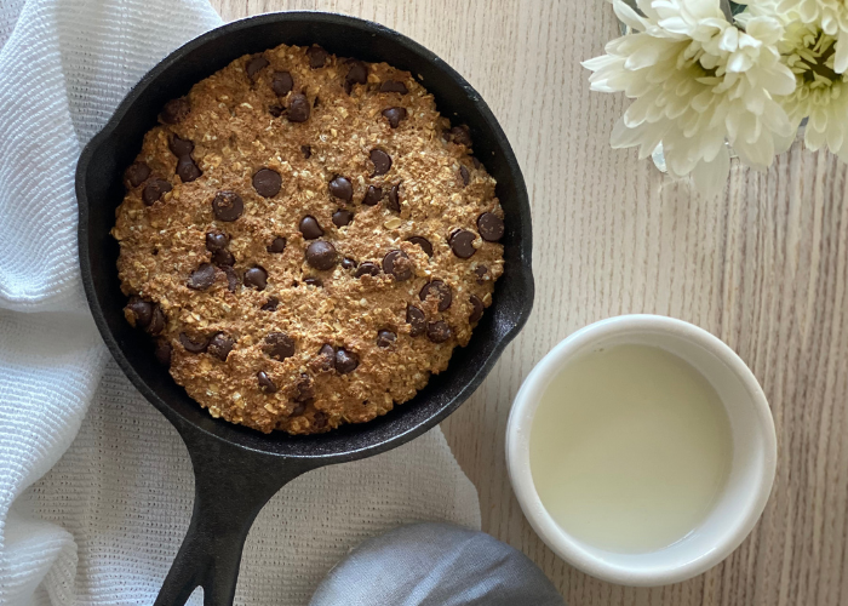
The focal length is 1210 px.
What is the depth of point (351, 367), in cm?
42.7
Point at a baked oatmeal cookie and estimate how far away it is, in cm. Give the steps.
Position in the image: (308, 241)
Edge pixels: (170, 369), (439, 114)
Span in pixels = sqrt((439 - 170)**2 + (369 - 114)**2) = 371 px
Actual span ~ 13.2 cm
Depth = focal length * actual span / span in pixels = 1210 * 13.2 / 371 = 43.1 cm
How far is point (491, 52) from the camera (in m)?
0.49
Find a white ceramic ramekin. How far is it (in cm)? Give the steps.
Position in the image: (737, 485)
Edge pixels: (618, 318), (693, 575)
Span in pixels = sqrt((693 - 618)**2 + (575 - 318)**2) = 268 px
Actual span ~ 9.9 cm
Depth = focal length * actual span / span in pixels = 1210 * 9.9 / 268 = 44.7 cm
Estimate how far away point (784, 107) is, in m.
0.37
